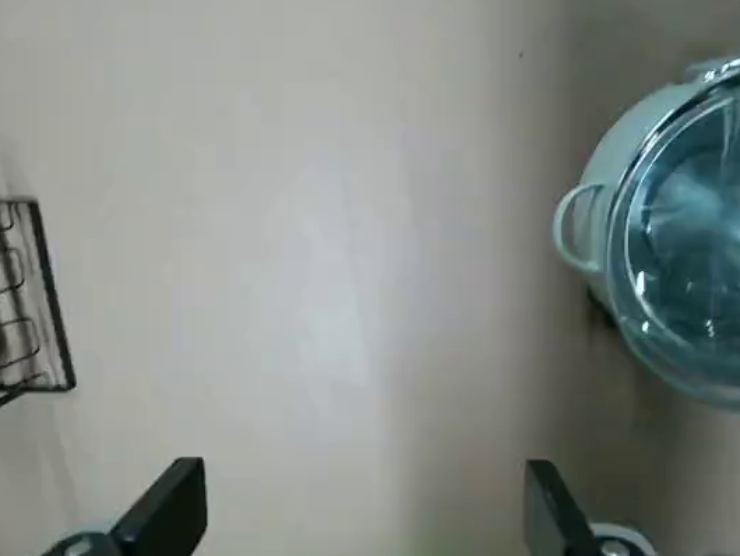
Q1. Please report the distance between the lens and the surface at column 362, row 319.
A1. around 585 millimeters

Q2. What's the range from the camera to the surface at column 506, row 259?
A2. around 543 millimeters

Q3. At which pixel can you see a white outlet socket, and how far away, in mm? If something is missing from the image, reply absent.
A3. absent

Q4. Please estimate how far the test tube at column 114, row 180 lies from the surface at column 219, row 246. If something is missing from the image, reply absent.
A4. absent

